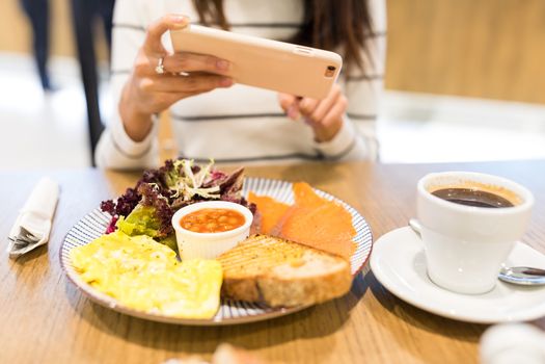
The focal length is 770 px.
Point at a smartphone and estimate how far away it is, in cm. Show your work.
Pixel: (264, 59)
Opposite edges: (170, 34), (334, 80)
Apparent span = sqrt((334 - 170)**2 + (80 - 34)**2) = 170 px
Actual span ~ 16.0 cm
Distance from the camera = focal length * actual span / apparent span = 770 * 16.0 / 170 = 72.5 cm
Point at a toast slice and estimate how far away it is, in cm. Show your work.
Pixel: (282, 273)
Opposite edges: (222, 267), (351, 279)
Apparent span = sqrt((351 - 222)**2 + (279 - 267)**2) = 130 px
Actual span ~ 9.9 cm
Distance from the camera = focal length * actual span / apparent span = 770 * 9.9 / 130 = 58.6 cm
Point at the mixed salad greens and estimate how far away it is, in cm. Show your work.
Pixel: (170, 198)
Opposite edges: (107, 228), (243, 172)
Apparent span = sqrt((243 - 107)**2 + (228 - 172)**2) = 147 px
Actual span ~ 13.8 cm
Distance from the camera = focal length * actual span / apparent span = 770 * 13.8 / 147 = 72.3 cm
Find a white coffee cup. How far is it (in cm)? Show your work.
Pixel: (469, 230)
Opposite edges: (452, 290), (486, 175)
Apparent span = sqrt((486 - 452)**2 + (290 - 175)**2) = 120 px
Actual span ~ 9.3 cm
Distance from the camera = focal length * actual span / apparent span = 770 * 9.3 / 120 = 59.7 cm
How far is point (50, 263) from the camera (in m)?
0.678
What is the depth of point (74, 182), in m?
0.866
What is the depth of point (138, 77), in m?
0.805
